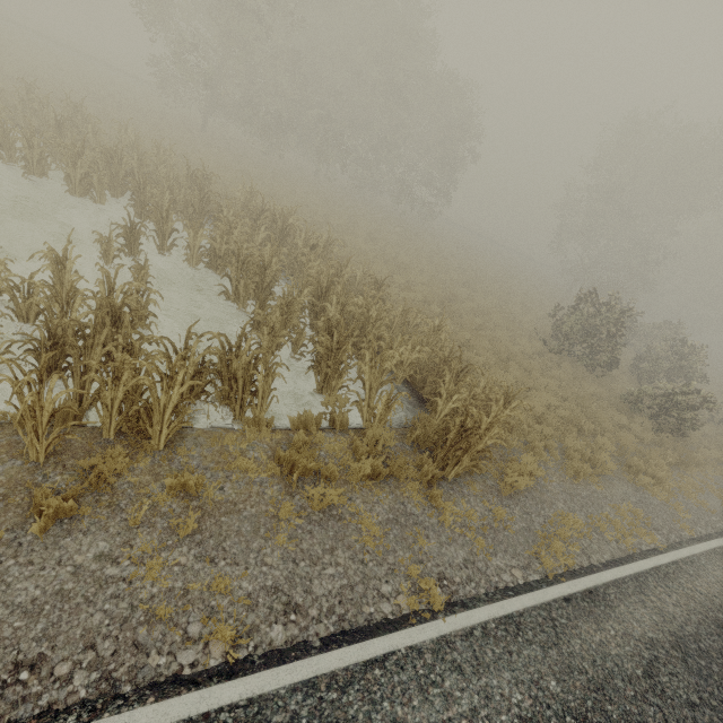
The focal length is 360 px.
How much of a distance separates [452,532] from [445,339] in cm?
606

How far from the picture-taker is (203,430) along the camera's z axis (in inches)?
234

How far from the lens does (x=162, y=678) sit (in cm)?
332

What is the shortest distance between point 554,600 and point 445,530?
188cm

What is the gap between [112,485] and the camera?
14.9 feet

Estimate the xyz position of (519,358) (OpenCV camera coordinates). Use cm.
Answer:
(633, -11, 1452)

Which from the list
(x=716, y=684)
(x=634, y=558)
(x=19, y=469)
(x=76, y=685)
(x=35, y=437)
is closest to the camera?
(x=76, y=685)

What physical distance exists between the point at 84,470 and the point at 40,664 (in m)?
2.04

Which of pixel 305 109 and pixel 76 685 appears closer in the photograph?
pixel 76 685

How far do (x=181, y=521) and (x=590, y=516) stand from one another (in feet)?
27.4

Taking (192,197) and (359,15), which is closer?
(192,197)

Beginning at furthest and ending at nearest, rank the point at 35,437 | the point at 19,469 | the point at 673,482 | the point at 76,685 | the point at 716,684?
the point at 673,482 → the point at 716,684 → the point at 19,469 → the point at 35,437 → the point at 76,685

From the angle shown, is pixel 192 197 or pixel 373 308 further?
pixel 192 197

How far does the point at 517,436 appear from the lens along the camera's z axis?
981 centimetres

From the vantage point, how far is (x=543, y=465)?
9164 millimetres

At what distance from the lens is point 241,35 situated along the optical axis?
20.1m

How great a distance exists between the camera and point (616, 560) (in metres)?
7.21

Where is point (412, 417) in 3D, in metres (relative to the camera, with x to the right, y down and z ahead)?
(1.27, 1.38, 8.91)

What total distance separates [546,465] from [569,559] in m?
2.96

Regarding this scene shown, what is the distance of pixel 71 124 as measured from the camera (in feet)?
47.7

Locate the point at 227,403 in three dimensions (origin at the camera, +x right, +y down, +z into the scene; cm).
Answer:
(-249, 79, 673)
